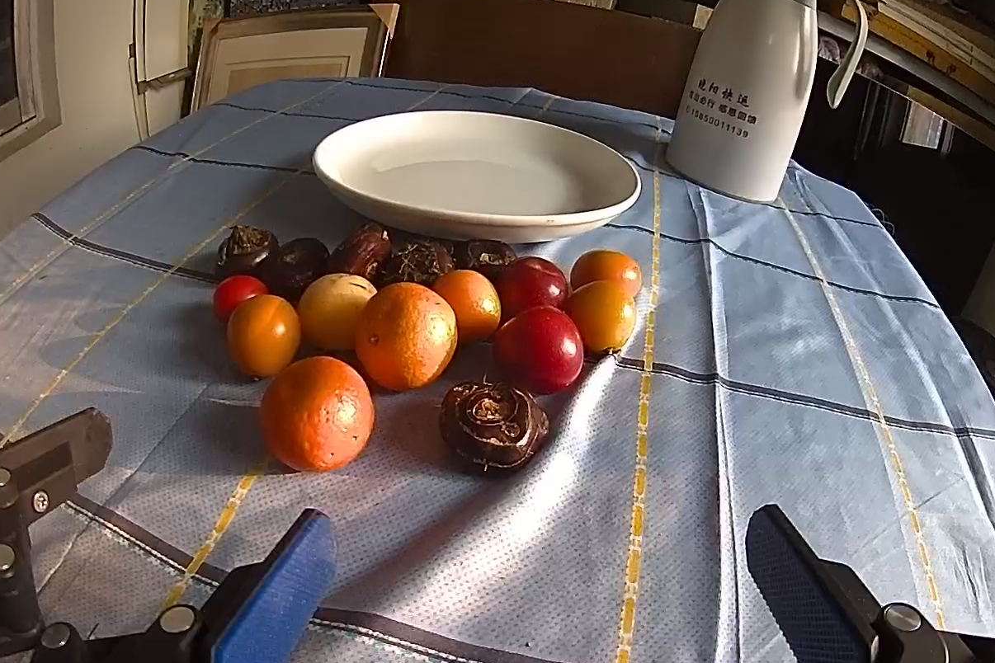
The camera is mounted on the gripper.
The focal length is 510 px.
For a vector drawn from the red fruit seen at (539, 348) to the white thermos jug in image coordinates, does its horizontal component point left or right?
right
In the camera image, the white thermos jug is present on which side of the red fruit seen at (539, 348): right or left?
right
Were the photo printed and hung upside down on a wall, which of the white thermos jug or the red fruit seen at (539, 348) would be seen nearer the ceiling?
the red fruit
